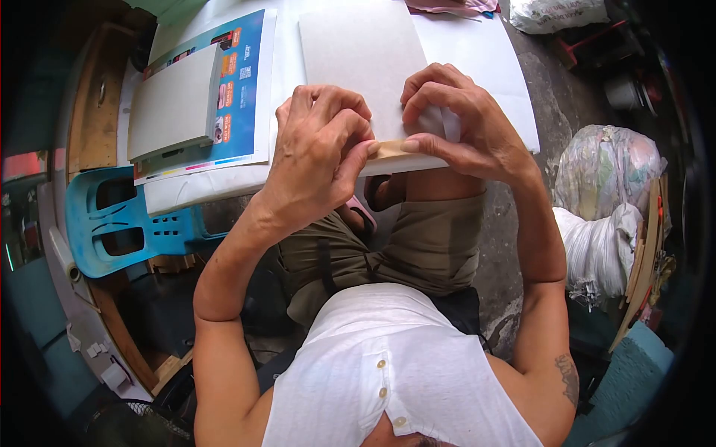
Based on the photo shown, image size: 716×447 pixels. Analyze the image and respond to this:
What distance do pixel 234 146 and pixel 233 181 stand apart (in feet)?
0.142

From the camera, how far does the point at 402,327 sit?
12.34 inches

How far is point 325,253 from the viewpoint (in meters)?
0.464

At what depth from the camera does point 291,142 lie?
181 millimetres

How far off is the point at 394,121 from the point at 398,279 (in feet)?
1.054

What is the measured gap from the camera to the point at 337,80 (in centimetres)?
21.9

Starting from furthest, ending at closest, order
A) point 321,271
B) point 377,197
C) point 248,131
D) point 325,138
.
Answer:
point 377,197
point 321,271
point 248,131
point 325,138

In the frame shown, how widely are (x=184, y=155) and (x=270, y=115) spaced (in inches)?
5.58

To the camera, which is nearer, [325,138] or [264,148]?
[325,138]

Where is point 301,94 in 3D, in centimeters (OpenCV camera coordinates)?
(-4.4, -11.2, 18.5)

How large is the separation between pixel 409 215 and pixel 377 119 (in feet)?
0.749

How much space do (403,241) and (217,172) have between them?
341mm

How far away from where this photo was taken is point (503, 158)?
0.532 ft

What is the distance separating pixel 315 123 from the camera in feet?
0.584

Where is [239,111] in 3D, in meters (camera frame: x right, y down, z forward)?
(-0.136, -0.129, 0.236)

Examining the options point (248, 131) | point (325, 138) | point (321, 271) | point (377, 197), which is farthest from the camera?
point (377, 197)

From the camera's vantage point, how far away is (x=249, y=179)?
0.817ft

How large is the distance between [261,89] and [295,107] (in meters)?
0.090

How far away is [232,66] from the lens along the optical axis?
22.5 cm

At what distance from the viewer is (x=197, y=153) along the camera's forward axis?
0.816 ft

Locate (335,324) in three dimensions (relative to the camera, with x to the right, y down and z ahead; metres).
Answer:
(-0.026, 0.184, 0.362)

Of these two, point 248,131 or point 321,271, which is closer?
point 248,131

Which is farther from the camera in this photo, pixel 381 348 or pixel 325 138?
pixel 381 348
